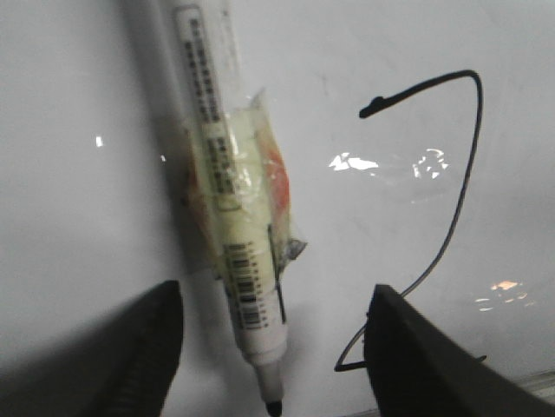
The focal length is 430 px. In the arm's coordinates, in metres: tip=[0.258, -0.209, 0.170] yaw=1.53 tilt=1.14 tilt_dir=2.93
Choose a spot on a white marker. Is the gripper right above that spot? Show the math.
White marker: at (230, 201)
Where the gripper would land: (276, 313)
Error right in the picture ≈ -0.022 m
Error up in the picture ≈ 0.010 m
Picture right, in the arm's axes = (cos(yaw), sin(yaw)) = (cos(1.53), sin(1.53)) = (0.041, 0.999)
Picture up, in the arm's axes = (-sin(yaw), cos(yaw)) = (-0.999, 0.041)
Move = error right * picture right + error up * picture up = -0.022 * (0.041, 0.999) + 0.010 * (-0.999, 0.041) = (-0.011, -0.022) m
New position = tip + move = (0.258, -0.209) + (-0.011, -0.022) = (0.247, -0.231) m
Distance to move = sqrt((-0.011)^2 + (-0.022)^2) = 0.025 m
Lined up (within 0.02 m)? 0.025 >= 0.02, so no
